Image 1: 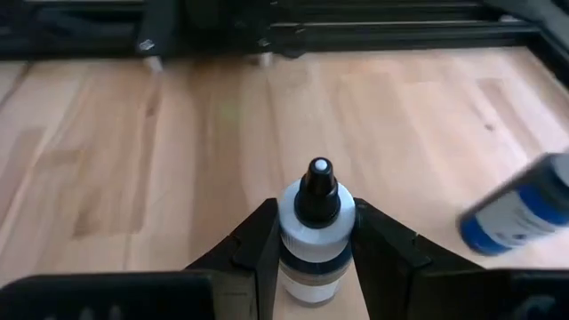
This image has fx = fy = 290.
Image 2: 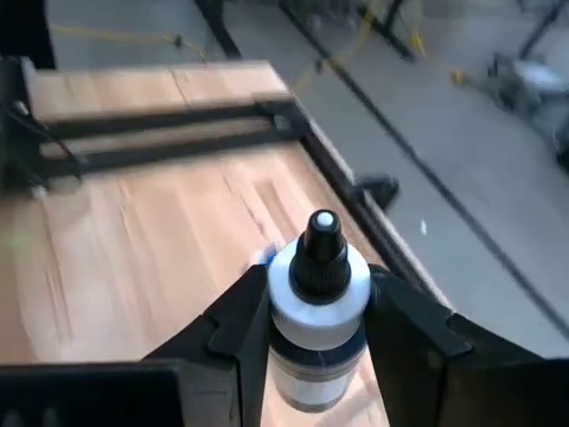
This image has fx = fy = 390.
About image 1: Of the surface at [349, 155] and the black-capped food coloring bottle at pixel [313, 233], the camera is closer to the black-capped food coloring bottle at pixel [313, 233].
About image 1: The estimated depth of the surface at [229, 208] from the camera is 20.1 centimetres.
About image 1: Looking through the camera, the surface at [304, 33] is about 29.5 centimetres away.
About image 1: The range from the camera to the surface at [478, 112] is 27.2 centimetres.
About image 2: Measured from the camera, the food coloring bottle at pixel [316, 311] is 9.2 centimetres away.
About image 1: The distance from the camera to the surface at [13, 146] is 21.7 centimetres.
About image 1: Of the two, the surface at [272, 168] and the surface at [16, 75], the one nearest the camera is the surface at [272, 168].
